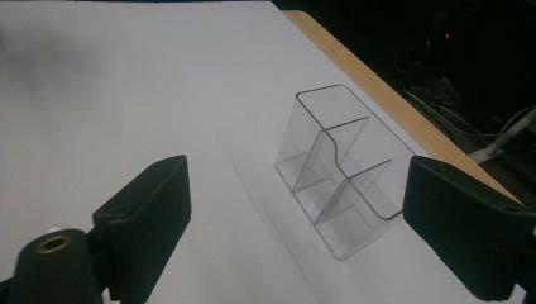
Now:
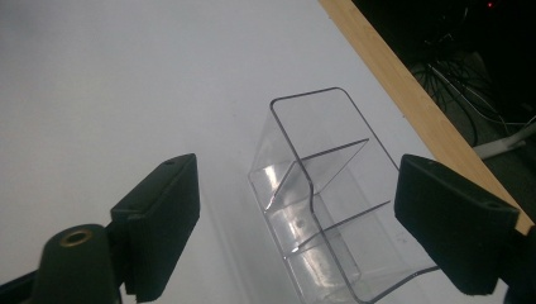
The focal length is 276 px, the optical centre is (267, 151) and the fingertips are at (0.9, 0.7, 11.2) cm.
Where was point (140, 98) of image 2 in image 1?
[178, 115]
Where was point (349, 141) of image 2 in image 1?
[356, 117]
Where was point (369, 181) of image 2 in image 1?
[377, 145]
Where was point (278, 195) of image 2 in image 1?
[302, 178]
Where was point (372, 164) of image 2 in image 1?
[376, 133]
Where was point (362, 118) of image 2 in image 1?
[362, 103]
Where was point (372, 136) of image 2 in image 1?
[371, 114]
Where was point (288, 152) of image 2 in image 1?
[314, 127]
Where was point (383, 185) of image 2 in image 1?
[386, 148]
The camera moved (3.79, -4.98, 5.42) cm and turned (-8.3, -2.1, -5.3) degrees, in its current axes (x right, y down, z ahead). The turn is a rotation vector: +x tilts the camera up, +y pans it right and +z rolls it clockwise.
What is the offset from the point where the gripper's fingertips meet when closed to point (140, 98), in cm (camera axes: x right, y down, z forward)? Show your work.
In image 1: (178, 115)
Lens distortion: small
With the camera's turn undone = (178, 115) rotated by (8.3, 2.1, 5.3) degrees = (192, 66)
Shift in x = 192 - 140 = 52 px
Pixels from centre = 192 - 267 = -75 px
Depth = (focal length * move right - pixels from centre * move ahead) / shift = (276 * 3.79 - (-75) * 5.42) / 52 = (1046.04 - (-406.5)) / 52 = 1452.54 / 52 = 27.9 cm
Right of the camera = (x - centre x) * depth / focal length = (140 - 267) * 27.9 / 276 = -12.8 cm
Down from the camera = (y - centre y) * depth / focal length = (98 - 151) * 27.9 / 276 = -5.4 cm
Offset = (right, down, depth) - fingertips = (-12.8, -5.4, 27.9) - (0.9, 0.7, 11.2) = (-13.7, -6.1, 16.7) cm
If I closed now, would that point be between the fingertips? no
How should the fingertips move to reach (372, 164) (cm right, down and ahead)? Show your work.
In image 1: (376, 133)
Lens distortion: small
With the camera's turn undone = (376, 133) rotated by (8.3, 2.1, 5.3) degrees = (393, 103)
Shift in y = 103 - 164 = -61 px
Pixels from centre = 103 - 151 = -48 px
Depth = (focal length * move down - pixels from centre * move ahead) / shift = (276 * (-4.98) - (-48) * 5.42) / (-61) = (-1374.48 - (-260.16)) / (-61) = -1114.32 / (-61) = 18.3 cm
Right of the camera = (x - centre x) * depth / focal length = (372 - 267) * 18.3 / 276 = 7.0 cm
Down from the camera = (y - centre y) * depth / focal length = (164 - 151) * 18.3 / 276 = 0.9 cm
Offset = (right, down, depth) - fingertips = (7.0, 0.9, 18.3) - (0.9, 0.7, 11.2) = (6.1, 0.2, 7.1) cm
If I closed now, would that point be between the fingertips? no
